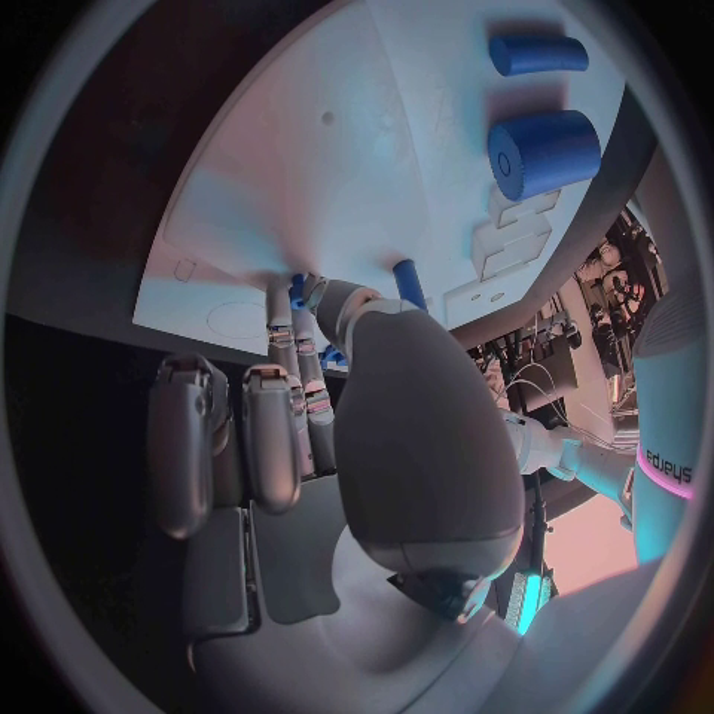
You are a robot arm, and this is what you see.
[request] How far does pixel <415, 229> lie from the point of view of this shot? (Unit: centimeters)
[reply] 11.8 cm
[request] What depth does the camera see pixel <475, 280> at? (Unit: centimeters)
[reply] 19.5 cm
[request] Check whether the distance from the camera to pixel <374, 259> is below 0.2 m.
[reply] yes
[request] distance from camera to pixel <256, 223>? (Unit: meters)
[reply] 0.088 m
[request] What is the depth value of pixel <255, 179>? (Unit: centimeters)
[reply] 6.7 cm
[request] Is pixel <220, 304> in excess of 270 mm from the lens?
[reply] no
